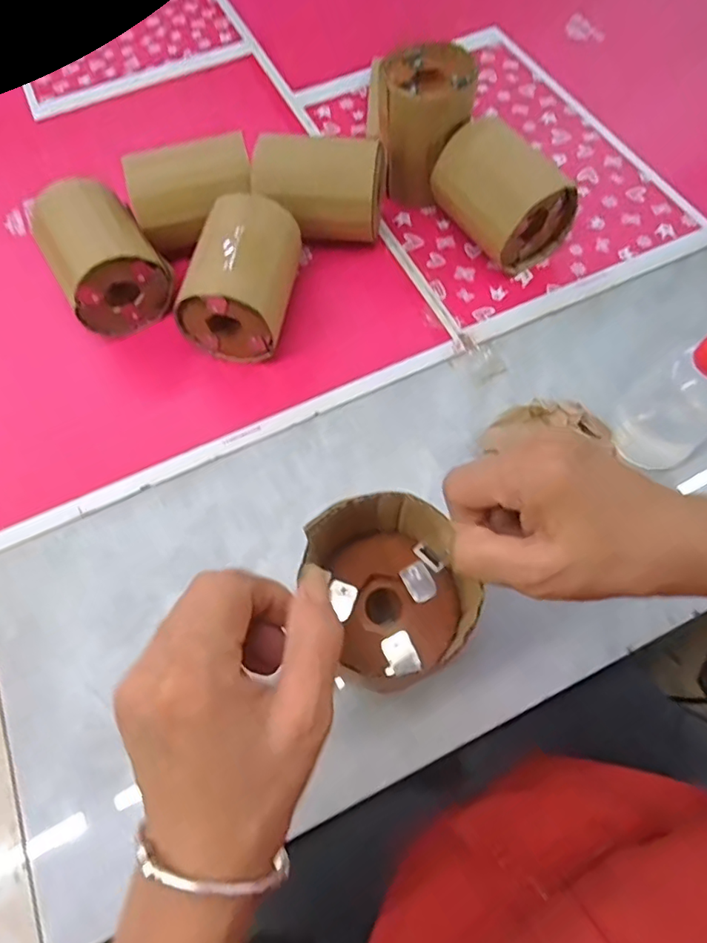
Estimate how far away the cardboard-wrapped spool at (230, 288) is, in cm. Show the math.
Edges: (269, 199), (216, 358)
Real size ≈ 14.4 cm
Size in pixels = √((269 − 216)² + (358 − 199)²) = 168 px
Focal length ≈ 540 px
Depth = focal length × real size ÷ size in pixels = 540 × 14.4 ÷ 168 = 46.3 cm
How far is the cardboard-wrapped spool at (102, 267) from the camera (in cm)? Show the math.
Edges: (61, 180), (144, 328)
Real size ≈ 15.2 cm
Size in pixels = √((144 − 61)² + (328 − 180)²) = 170 px
Depth = focal length × real size ÷ size in pixels = 540 × 15.2 ÷ 170 = 48.3 cm
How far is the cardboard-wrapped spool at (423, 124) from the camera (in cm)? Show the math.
Edges: (428, 42), (409, 207)
Real size ≈ 16.0 cm
Size in pixels = √((428 − 409)² + (207 − 42)²) = 166 px
Depth = focal length × real size ÷ size in pixels = 540 × 16.0 ÷ 166 = 52.0 cm
